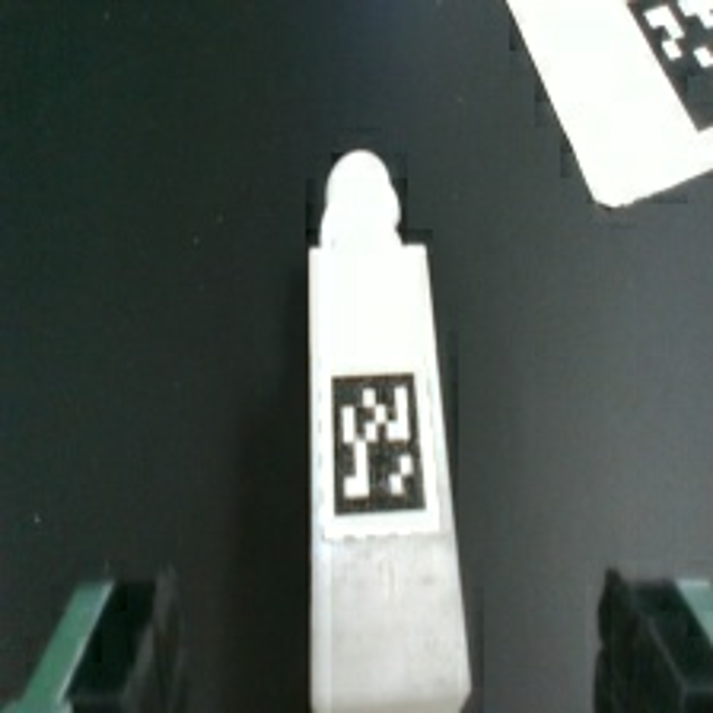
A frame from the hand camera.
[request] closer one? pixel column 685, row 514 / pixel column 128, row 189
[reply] pixel column 685, row 514
